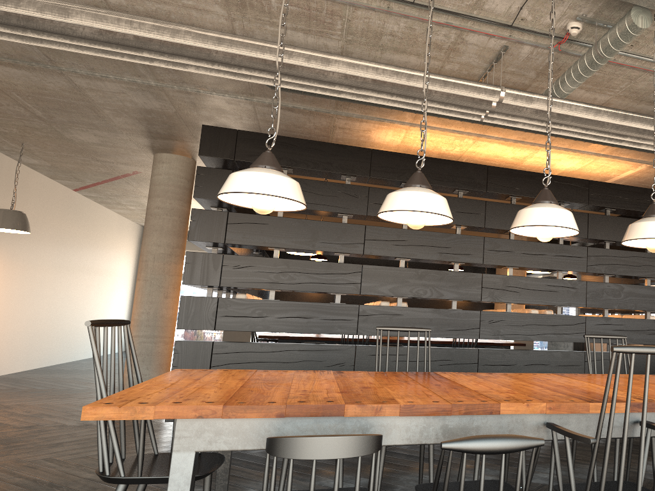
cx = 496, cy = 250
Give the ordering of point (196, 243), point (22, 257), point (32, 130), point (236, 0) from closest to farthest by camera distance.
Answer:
point (236, 0)
point (196, 243)
point (32, 130)
point (22, 257)

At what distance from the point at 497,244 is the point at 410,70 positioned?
7.73ft

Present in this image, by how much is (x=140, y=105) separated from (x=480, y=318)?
406 cm

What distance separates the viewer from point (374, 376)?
8.81ft

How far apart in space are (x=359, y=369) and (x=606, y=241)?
3.04 m

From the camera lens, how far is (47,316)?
29.5ft

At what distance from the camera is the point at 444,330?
5326mm

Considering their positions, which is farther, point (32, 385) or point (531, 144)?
point (32, 385)

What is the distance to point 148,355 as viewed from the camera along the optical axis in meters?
6.67

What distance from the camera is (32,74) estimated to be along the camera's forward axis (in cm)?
475

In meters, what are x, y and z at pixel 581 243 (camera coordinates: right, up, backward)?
(1.41, 0.13, -8.86)

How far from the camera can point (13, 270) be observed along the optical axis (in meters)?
7.86

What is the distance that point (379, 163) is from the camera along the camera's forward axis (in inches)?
209

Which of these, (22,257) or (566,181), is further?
(22,257)

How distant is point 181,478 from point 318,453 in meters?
0.49

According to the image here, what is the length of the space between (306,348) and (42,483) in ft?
6.59

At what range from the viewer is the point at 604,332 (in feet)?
19.4

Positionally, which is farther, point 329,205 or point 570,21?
point 329,205

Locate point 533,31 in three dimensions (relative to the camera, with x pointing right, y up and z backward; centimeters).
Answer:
(25, 152, -367)

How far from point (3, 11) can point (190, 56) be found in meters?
0.96

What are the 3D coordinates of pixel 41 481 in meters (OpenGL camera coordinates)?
(-2.78, -1.41, -3.26)

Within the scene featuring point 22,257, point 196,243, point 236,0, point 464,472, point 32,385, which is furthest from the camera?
point 22,257

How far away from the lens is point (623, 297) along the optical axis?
6043 mm
